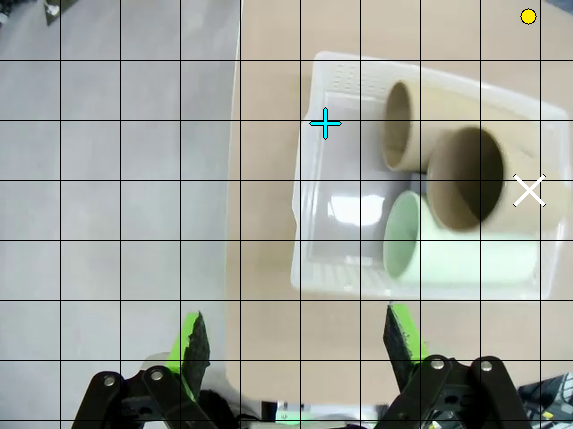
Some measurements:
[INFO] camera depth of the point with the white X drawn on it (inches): 7.7
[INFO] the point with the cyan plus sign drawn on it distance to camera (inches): 13.3
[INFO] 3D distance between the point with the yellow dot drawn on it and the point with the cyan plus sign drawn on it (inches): 14.3
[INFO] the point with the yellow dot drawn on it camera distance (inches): 11.9
